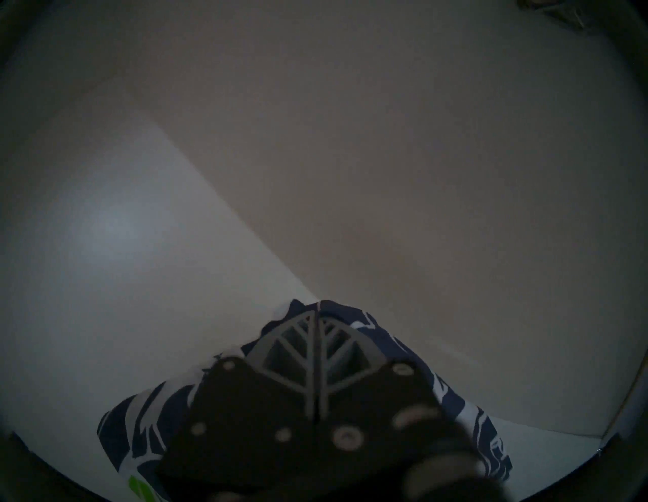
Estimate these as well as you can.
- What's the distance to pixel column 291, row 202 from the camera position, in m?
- 0.316 metres
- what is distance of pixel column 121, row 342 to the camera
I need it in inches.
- 12.4 inches
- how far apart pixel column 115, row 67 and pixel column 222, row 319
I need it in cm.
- 44.7 centimetres
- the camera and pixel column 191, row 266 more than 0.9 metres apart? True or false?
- False
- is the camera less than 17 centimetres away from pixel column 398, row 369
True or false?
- True
